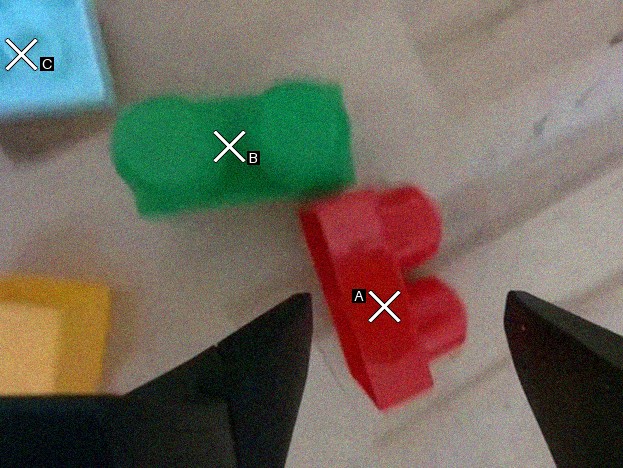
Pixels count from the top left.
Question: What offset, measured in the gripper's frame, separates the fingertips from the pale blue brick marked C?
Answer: 0.104 meters left, 0.063 meters up and 0.026 meters forward in the hand's frame.

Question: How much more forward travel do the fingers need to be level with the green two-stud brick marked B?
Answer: Around 0.012 meters to go.

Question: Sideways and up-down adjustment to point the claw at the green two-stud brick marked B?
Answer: 0.046 meters left and 0.040 meters up should do it.

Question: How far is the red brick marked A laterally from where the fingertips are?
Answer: About 0.005 meters left, I think.

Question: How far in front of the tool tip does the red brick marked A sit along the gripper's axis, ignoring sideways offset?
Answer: 0.008 meters or so.

